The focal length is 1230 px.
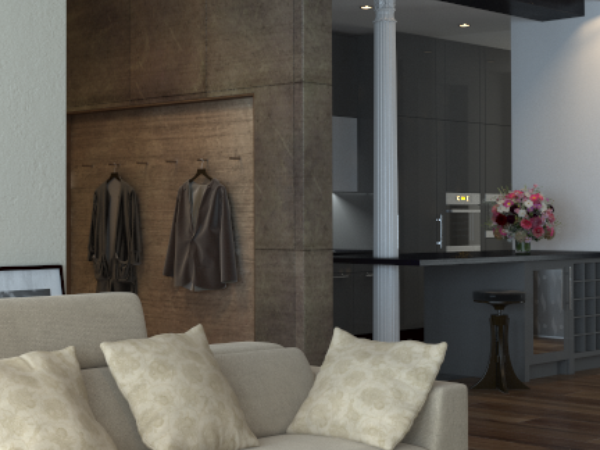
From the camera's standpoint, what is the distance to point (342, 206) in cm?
1220

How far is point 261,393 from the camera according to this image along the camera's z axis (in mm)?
4731

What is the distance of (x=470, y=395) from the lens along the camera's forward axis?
28.3 ft

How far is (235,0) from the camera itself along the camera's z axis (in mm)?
7762

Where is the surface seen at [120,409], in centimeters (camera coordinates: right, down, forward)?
(-62, 63, 421)

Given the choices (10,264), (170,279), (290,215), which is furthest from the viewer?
(170,279)

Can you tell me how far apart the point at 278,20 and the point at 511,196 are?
3.16 meters

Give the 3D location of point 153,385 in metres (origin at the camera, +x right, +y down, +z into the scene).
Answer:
(-0.50, 0.55, 4.20)

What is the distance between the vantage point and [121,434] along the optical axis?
4170mm

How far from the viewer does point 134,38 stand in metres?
8.41

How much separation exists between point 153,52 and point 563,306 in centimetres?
380

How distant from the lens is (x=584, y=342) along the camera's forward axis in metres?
9.99

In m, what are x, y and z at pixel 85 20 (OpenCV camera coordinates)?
(-1.55, -1.48, 8.77)

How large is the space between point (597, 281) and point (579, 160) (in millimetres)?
1029

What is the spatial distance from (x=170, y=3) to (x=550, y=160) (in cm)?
403

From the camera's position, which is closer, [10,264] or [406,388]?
[406,388]

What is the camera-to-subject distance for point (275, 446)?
14.7ft

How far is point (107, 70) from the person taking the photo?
8606mm

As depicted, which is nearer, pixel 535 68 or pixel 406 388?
pixel 406 388

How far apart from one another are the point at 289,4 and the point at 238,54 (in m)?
0.51

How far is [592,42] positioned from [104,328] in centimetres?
710

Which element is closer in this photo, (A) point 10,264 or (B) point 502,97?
(A) point 10,264

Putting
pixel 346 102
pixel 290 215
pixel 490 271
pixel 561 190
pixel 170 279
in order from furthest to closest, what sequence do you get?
pixel 346 102 > pixel 561 190 > pixel 490 271 > pixel 170 279 > pixel 290 215
